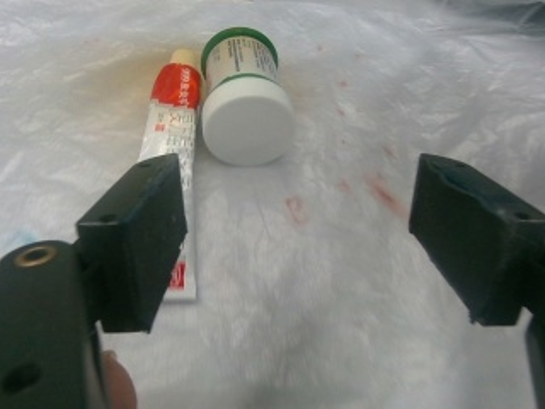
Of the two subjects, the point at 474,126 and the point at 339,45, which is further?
the point at 339,45

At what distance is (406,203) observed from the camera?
0.172m

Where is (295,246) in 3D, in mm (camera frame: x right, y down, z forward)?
(10, 17, 152)

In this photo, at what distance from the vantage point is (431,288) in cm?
14.7

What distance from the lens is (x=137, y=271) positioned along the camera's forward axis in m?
0.076

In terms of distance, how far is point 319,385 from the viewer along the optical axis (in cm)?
12.1

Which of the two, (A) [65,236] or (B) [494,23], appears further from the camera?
(B) [494,23]

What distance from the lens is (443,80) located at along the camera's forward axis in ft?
0.765

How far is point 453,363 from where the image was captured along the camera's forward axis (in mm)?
130

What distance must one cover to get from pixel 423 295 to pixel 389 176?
0.062 meters

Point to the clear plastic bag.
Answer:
(447, 94)

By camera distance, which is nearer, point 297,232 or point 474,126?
point 297,232

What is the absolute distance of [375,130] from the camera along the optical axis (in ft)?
0.659

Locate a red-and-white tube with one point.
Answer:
[174, 145]

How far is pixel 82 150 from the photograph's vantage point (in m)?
0.167

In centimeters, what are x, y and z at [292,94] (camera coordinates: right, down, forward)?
(1.1, -6.3, 21.1)

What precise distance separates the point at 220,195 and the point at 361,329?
0.260 feet

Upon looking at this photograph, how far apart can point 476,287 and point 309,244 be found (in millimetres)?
78

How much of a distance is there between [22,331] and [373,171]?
158mm

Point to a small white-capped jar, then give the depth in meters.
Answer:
[247,116], 0.152 meters
